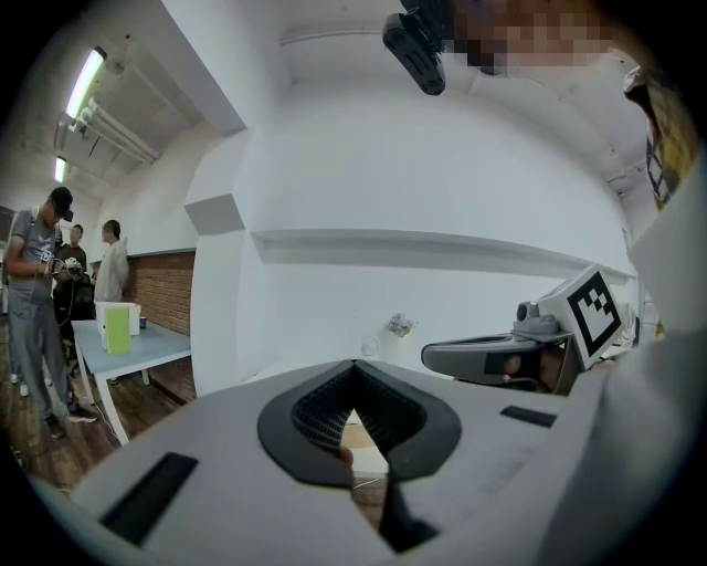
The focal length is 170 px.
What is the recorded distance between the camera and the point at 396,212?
0.74m

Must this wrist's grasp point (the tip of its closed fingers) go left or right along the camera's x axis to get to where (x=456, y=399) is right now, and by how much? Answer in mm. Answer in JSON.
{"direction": "right", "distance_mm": 35}

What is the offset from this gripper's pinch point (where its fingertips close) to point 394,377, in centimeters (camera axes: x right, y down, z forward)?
(1.6, 0.1, -2.5)

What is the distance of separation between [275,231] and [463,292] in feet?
3.52

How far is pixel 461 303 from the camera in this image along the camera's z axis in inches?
33.01

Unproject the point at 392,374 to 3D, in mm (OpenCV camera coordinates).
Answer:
(24, 56, 90)

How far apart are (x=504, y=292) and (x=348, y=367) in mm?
1184

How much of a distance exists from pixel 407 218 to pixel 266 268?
0.82m

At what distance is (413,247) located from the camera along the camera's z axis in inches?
34.74

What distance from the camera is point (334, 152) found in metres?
0.80

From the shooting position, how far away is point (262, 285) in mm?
923

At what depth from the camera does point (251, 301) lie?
0.83 meters

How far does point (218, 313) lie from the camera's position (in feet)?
2.40

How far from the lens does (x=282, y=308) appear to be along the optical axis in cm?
90.5

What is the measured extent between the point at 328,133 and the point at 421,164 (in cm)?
59.3

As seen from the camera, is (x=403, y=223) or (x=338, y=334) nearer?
(x=403, y=223)

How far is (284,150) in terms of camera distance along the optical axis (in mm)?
830

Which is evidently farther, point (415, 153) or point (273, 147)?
point (273, 147)

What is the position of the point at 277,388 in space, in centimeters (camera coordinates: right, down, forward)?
(-3.7, 5.3, 7.0)

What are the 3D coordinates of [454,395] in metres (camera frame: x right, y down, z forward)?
(0.045, 0.050, 0.058)

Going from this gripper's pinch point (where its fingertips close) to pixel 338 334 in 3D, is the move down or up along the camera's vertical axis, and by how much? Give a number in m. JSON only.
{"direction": "down", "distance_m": 0.236}

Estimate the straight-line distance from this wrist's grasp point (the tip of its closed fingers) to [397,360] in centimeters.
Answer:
80.5

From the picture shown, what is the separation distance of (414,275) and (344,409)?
855 millimetres

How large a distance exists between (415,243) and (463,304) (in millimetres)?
440
